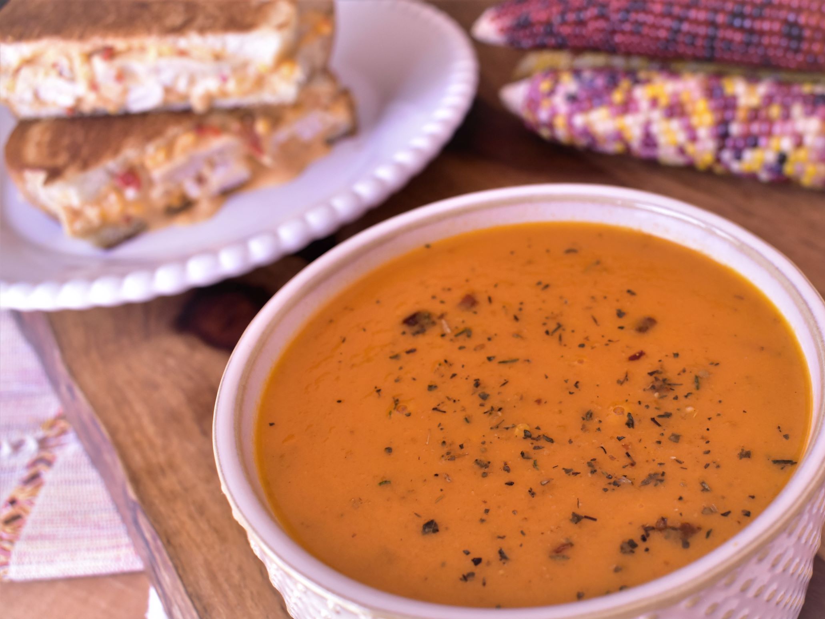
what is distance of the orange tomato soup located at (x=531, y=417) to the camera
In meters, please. It's about 0.278 meters away.
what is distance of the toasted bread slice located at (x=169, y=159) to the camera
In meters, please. It's about 0.408 meters away.
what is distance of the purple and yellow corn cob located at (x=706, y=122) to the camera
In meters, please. It's about 0.386 meters away.
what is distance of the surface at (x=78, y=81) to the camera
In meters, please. It's about 0.407 meters away.
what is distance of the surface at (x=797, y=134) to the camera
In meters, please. It's about 0.376 meters away.
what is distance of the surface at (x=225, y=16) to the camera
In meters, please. It's about 0.413 meters away.
